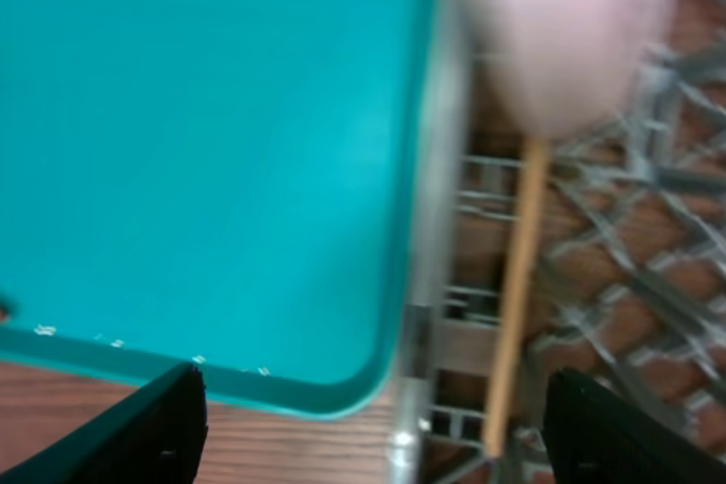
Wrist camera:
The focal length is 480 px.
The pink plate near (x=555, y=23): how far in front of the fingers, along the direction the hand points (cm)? Close to 4.1 cm.
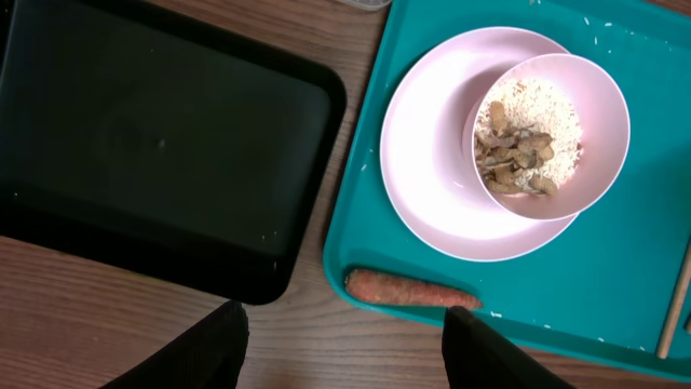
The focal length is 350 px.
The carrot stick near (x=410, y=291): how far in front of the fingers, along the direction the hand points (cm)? Close to 15.8 cm.
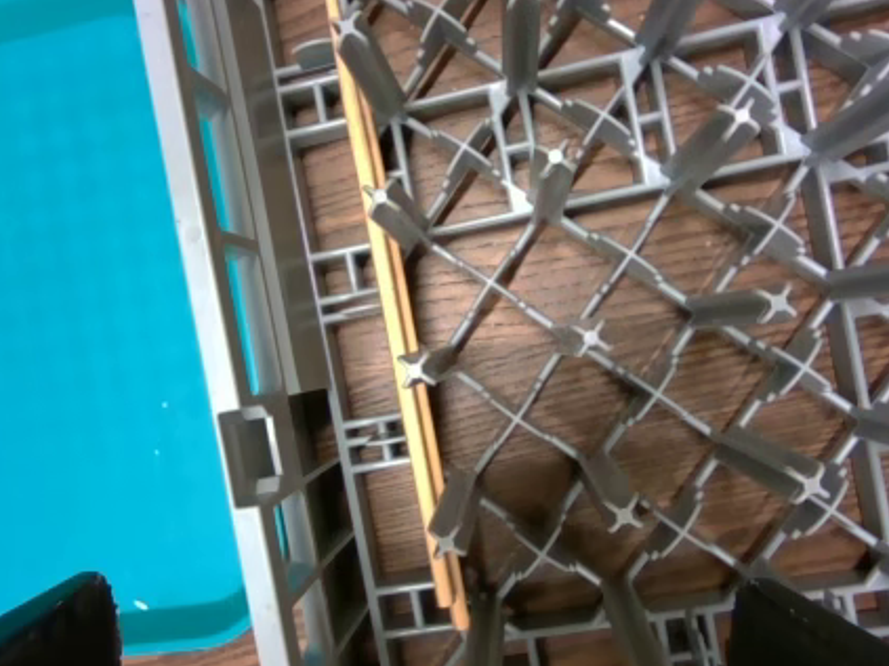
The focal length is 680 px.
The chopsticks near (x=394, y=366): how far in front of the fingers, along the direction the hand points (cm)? Close to 18.2 cm.
